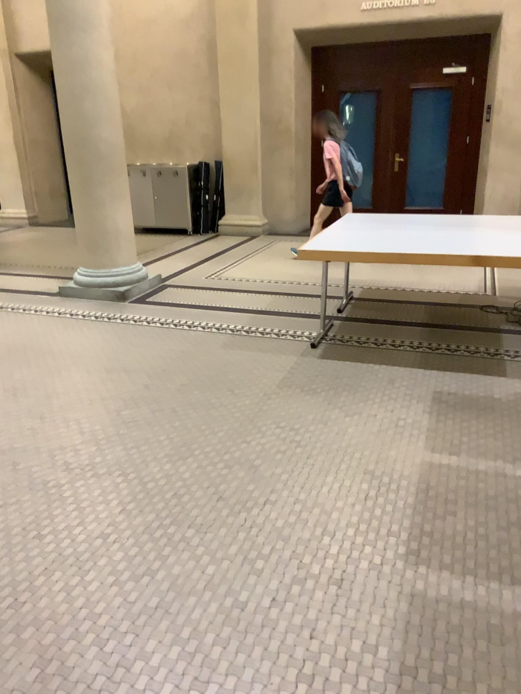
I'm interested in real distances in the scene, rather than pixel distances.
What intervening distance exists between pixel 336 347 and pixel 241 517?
1976 millimetres

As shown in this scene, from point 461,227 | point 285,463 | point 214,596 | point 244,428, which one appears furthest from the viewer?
point 461,227

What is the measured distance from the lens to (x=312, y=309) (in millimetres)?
4875

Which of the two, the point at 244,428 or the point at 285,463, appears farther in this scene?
the point at 244,428

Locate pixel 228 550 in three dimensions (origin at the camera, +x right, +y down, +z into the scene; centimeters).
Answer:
(-12, 78, 213)

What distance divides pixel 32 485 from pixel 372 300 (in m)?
3.21

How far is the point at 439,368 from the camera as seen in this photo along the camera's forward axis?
367cm

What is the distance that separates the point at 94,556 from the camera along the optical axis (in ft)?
6.98

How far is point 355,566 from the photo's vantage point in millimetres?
2037

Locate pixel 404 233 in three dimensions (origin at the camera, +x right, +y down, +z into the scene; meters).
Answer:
(1.02, -0.75, 4.06)

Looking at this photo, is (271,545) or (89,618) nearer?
(89,618)

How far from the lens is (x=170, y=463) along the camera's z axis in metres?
2.72

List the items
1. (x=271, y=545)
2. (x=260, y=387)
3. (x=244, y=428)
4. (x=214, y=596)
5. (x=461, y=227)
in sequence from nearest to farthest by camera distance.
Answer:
(x=214, y=596), (x=271, y=545), (x=244, y=428), (x=260, y=387), (x=461, y=227)

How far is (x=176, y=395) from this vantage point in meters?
3.42

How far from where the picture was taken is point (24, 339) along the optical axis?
173 inches

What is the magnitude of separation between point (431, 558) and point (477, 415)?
1221 millimetres

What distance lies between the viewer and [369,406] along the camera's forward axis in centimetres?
322

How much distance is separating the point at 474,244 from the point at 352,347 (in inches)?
41.4

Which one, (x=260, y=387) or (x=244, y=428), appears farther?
(x=260, y=387)

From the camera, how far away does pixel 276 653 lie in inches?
67.4

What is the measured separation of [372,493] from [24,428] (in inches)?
73.1

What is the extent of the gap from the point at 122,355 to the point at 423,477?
2.32 m

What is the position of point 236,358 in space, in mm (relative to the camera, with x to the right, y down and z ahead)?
(-160, 127, 3963)
